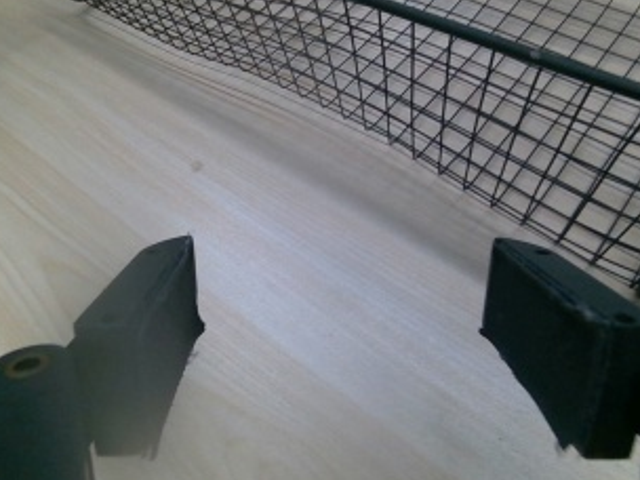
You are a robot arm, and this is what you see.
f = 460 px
(1) How far does the spot at 224,445 lie from the point of view of this shot? Answer in centimetres. No need to be exact. Reply in plain English.
Solution: The depth of the spot at 224,445 is 15 cm.
(2) between the spot at 478,230 and the spot at 622,60 which is further from camera
Reply in plain English.
Solution: Out of the spot at 478,230 and the spot at 622,60, the one further from the camera is the spot at 622,60.
(3) Compare the depth of the spot at 634,45 and the spot at 367,377; which is closer to the camera? Reply in plain English.
Solution: For the spot at 634,45 versus the spot at 367,377, closer to the camera is the spot at 367,377.
(4) How long would a straight line from the spot at 224,445 to the spot at 367,377 be? Answer in centimetres. No need to be exact. Reply in plain English.
Solution: The distance from the spot at 224,445 to the spot at 367,377 is 5 cm.
(5) In this picture, how far from the camera is the spot at 470,215? Answer in centimetres. No need to be exact. Reply in plain English.
Solution: From where the picture was taken, the spot at 470,215 is about 18 cm away.
(6) Tell me the distance between the camera and the spot at 274,314. Answer in centimetres. No need to be exact. Reply in plain English.
Solution: In this image, the depth of the spot at 274,314 is roughly 17 cm.
(7) What is the Euclidean distance between the spot at 478,230 and the spot at 274,314? Answer in centimetres. No need to be exact. Reply in plain English.
Solution: Going straight from the spot at 478,230 to the spot at 274,314 covers 9 cm.
